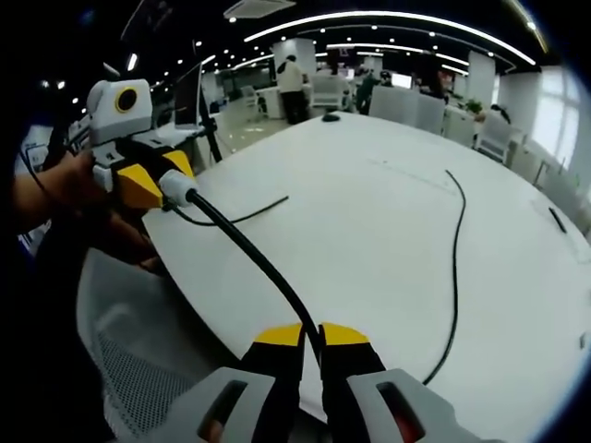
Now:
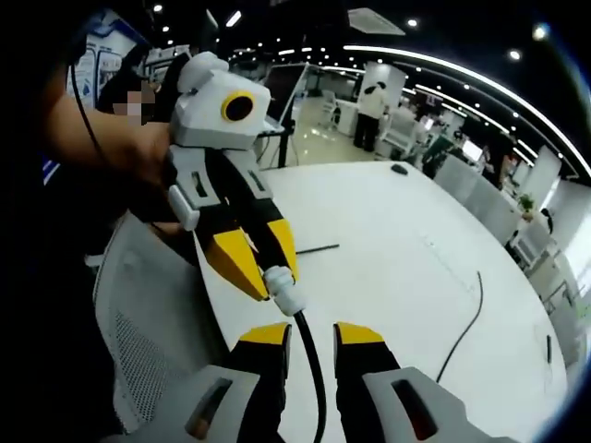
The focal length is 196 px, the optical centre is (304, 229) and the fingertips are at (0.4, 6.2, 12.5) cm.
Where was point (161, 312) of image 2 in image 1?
[142, 325]
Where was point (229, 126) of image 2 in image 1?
[125, 115]
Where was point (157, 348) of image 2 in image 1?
[147, 362]
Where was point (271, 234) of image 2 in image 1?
[166, 159]
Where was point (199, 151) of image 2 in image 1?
[111, 142]
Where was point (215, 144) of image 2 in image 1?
[121, 133]
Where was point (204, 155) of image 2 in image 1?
[115, 143]
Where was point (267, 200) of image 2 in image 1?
[163, 147]
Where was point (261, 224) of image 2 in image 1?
[158, 159]
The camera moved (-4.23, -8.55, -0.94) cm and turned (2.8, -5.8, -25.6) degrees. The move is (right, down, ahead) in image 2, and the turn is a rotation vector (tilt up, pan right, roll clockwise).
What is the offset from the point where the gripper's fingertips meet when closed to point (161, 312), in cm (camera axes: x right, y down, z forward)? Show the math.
Same point in image 1: (142, 325)
Lens distortion: too large to triangulate
Depth: about 21.3 cm
Right of the camera: about -21.2 cm
Down from the camera: about 12.3 cm
From the fingertips = (right, down, depth) - fingertips = (-21.2, 12.3, 21.3) - (0.4, 6.2, 12.5) = (-21.6, 6.1, 8.8) cm
Would the fingertips close on that exact spot? no
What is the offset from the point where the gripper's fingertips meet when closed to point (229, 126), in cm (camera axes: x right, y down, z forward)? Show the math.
Same point in image 1: (125, 115)
Lens distortion: too large to triangulate
Depth: about 13.6 cm
Right of the camera: about -6.1 cm
Down from the camera: about -8.4 cm
From the fingertips = (right, down, depth) - fingertips = (-6.1, -8.4, 13.6) - (0.4, 6.2, 12.5) = (-6.5, -14.6, 1.1) cm
Would the fingertips close on that exact spot? no
